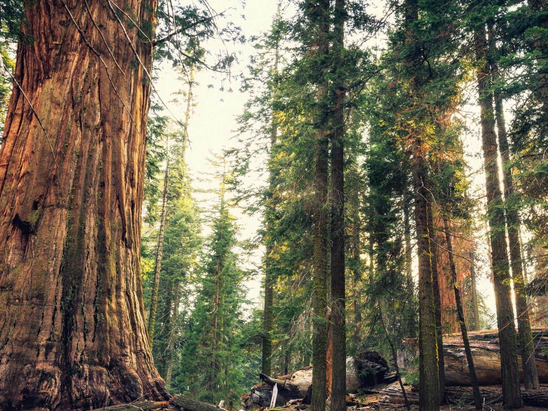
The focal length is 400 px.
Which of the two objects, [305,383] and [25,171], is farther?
[305,383]

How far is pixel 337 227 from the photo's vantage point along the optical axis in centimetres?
1102

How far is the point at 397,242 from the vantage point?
465 inches

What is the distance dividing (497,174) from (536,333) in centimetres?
493

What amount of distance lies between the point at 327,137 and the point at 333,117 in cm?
56

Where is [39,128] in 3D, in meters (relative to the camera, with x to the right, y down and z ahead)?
(-4.23, -1.35, 8.51)

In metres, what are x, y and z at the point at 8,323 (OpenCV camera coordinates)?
(-4.20, 1.98, 7.18)

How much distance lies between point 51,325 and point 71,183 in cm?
261

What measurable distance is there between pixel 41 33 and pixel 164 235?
2239 centimetres

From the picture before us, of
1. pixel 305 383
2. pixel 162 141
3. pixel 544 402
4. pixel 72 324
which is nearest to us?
pixel 72 324

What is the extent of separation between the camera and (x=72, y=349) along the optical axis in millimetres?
7486

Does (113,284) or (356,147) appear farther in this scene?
(356,147)

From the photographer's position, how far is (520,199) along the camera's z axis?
6.49 metres

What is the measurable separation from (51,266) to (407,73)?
8115mm

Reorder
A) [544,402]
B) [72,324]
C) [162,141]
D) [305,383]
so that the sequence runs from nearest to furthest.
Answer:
1. [72,324]
2. [544,402]
3. [305,383]
4. [162,141]

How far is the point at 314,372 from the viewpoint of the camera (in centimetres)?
957

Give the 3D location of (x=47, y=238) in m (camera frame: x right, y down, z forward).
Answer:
(-3.90, 0.66, 7.87)

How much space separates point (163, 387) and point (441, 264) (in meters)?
8.90

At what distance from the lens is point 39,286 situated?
24.8 feet

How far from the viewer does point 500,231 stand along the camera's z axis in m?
7.38

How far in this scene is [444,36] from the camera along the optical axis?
8.23 m

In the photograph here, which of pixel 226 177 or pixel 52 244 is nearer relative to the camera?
pixel 52 244

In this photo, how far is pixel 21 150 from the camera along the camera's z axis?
842 cm
